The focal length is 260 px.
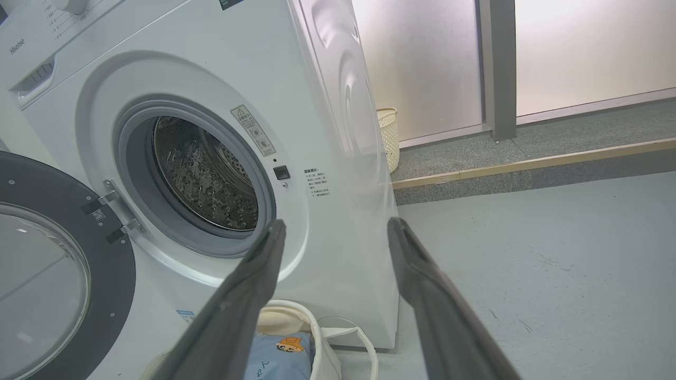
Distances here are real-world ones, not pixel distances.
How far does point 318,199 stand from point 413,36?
1020mm

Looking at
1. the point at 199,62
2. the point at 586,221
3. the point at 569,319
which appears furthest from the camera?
the point at 586,221

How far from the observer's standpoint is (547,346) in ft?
1.645

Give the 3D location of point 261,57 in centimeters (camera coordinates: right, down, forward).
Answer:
(-9.4, -16.7, 32.9)

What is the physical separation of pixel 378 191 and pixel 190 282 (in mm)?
500

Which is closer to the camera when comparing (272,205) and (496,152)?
(272,205)

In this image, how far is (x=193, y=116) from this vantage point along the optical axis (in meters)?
0.408

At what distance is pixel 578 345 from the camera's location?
482 millimetres

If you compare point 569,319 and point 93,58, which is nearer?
point 93,58

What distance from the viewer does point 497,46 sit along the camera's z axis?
3.152ft

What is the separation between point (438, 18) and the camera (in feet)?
3.429

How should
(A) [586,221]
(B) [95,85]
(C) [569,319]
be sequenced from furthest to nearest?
1. (A) [586,221]
2. (C) [569,319]
3. (B) [95,85]

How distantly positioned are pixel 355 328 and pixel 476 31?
1.188 meters

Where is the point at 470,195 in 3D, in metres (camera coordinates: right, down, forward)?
(0.534, 0.025, 1.024)

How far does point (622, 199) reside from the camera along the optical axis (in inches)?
30.20

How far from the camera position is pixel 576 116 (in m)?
1.053

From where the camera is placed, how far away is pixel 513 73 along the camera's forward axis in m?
0.991

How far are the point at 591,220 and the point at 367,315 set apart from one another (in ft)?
2.432

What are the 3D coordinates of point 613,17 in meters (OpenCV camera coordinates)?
(1.042, -0.646, 0.900)

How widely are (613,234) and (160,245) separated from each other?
3.841 ft

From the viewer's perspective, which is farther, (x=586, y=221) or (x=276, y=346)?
(x=586, y=221)

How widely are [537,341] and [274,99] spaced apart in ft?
2.227

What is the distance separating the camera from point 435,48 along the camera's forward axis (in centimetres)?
110.1
